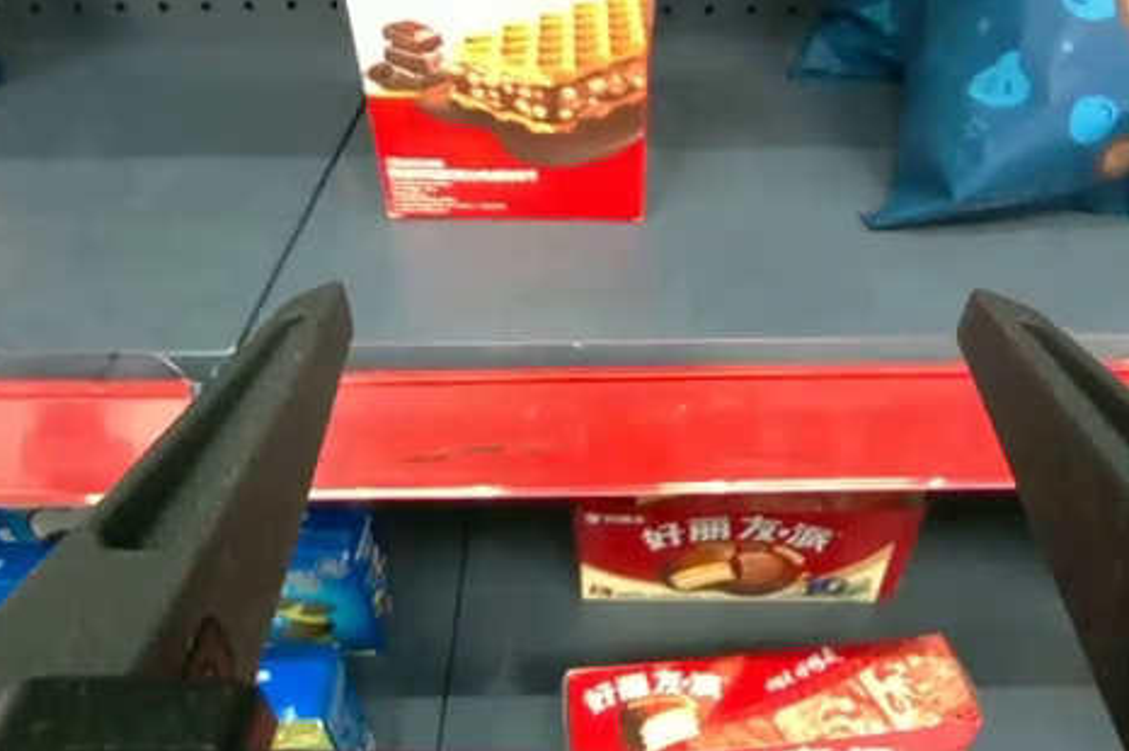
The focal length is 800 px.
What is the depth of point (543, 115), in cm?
31.1
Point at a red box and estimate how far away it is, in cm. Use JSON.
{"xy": [875, 698], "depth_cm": 48.3}
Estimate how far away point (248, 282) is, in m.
0.284
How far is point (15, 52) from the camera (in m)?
0.444
